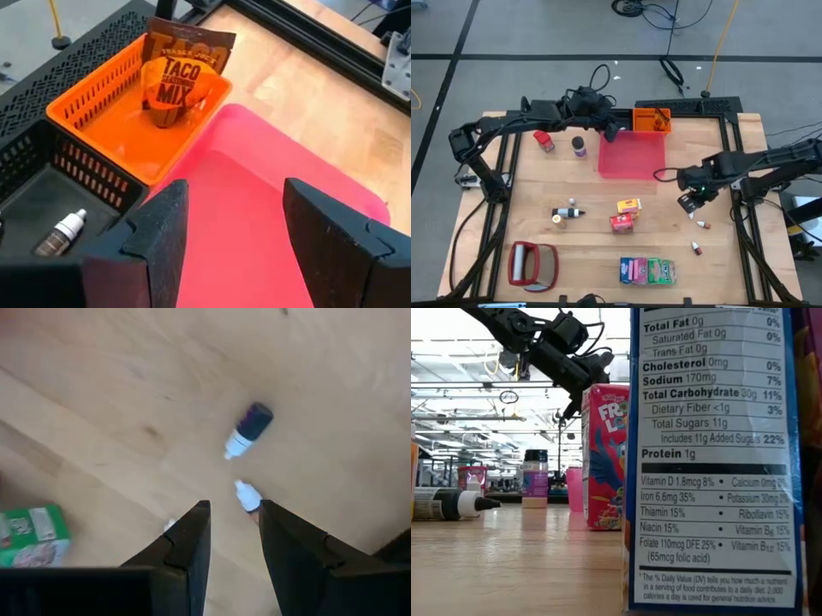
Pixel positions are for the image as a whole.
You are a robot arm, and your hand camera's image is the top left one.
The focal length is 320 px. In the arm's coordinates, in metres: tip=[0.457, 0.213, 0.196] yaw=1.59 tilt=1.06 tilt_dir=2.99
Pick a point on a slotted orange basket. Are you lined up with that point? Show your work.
Slotted orange basket: at (99, 121)
Going straight down, the gripper lands at: (148, 304)
Offset right in the image: about -0.070 m
Offset up in the image: about 0.162 m
Image right, in the arm's axes = (cos(yaw), sin(yaw)) = (cos(1.59), sin(1.59)) = (-0.019, 1.000)
Image up, in the arm's axes = (-sin(yaw), cos(yaw)) = (-1.000, -0.019)
Move = offset right * image right + offset up * image up = -0.070 * (-0.019, 1.000) + 0.162 * (-1.000, -0.019) = (-0.161, -0.073) m
New position = tip + move = (0.457, 0.213) + (-0.161, -0.073) = (0.296, 0.140) m
Length of the move = sqrt((-0.161)^2 + (-0.073)^2) = 0.177 m
Lined up (within 0.02 m)? 0.177 >= 0.02, so no
